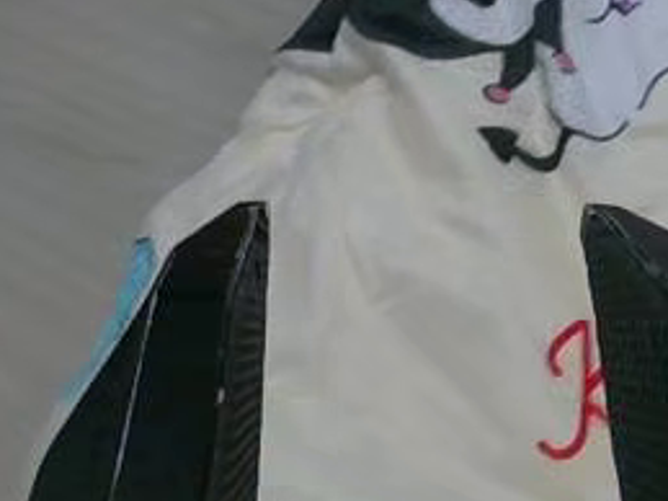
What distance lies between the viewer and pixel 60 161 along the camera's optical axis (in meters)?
1.019

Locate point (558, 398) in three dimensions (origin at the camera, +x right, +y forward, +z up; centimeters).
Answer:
(7.2, 35.4, -4.7)

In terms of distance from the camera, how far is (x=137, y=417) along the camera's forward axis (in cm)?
8.1

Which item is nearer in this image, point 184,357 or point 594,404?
point 184,357

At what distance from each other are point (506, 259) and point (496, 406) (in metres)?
0.053

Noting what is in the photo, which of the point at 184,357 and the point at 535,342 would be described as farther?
the point at 535,342

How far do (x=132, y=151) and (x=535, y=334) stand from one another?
704 millimetres

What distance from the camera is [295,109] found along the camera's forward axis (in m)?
0.459

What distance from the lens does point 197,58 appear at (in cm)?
105.4

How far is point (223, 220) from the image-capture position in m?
0.112

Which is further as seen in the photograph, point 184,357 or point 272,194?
point 272,194

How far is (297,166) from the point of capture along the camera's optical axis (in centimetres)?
42.9

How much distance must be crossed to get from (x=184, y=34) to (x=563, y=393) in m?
0.799

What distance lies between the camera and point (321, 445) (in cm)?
35.9

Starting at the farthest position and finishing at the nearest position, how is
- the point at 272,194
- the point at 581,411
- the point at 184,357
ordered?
the point at 272,194 → the point at 581,411 → the point at 184,357

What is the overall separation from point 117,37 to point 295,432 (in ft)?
2.649

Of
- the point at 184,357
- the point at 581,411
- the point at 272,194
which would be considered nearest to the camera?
the point at 184,357

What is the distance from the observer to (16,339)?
3.067 feet

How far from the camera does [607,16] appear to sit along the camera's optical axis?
1.364ft

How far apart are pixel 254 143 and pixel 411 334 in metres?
0.135

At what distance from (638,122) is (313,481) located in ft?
0.568

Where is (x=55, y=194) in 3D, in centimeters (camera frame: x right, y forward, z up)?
(-26.0, 100.0, 5.2)

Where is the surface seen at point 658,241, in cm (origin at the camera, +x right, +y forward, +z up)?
(3.2, 10.6, 0.1)
